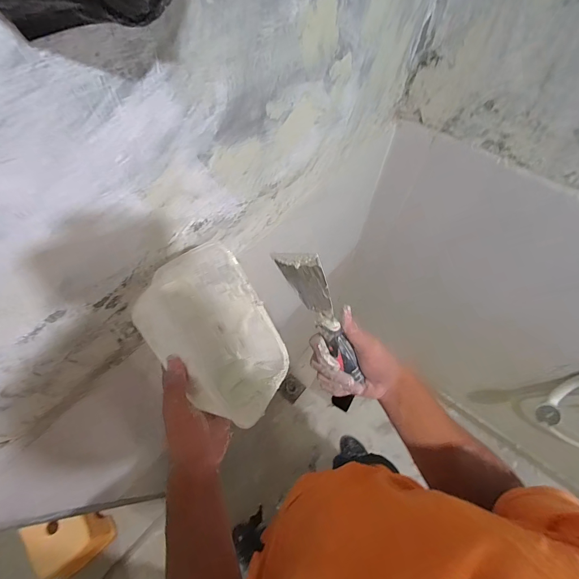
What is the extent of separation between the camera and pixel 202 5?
26.3 centimetres

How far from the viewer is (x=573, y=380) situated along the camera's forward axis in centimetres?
93.7

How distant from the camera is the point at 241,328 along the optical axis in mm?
392

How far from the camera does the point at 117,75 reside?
244mm

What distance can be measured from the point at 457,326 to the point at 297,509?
3.130 feet

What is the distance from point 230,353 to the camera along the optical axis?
1.330ft

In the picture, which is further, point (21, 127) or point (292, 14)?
point (292, 14)

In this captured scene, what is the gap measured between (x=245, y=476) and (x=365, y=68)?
139.6 cm

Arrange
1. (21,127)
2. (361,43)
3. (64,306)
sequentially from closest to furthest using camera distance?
(21,127) < (64,306) < (361,43)

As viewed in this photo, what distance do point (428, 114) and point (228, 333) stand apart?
2.083 ft

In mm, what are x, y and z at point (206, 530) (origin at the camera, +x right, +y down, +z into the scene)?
(-89, 260, 349)

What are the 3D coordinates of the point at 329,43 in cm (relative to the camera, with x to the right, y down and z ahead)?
(5.1, -31.2, 41.1)

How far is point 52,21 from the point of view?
185 millimetres

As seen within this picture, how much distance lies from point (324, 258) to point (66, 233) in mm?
898

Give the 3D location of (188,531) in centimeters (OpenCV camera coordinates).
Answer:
(-10.6, 25.5, 34.1)

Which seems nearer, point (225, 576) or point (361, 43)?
point (225, 576)

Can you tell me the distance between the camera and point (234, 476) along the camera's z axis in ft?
4.226

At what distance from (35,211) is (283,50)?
0.299 meters

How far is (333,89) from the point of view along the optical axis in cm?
47.2

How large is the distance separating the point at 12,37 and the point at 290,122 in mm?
312

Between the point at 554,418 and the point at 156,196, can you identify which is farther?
the point at 554,418

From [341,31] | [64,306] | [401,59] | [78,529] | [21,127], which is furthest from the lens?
[78,529]

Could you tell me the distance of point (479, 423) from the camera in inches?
56.04
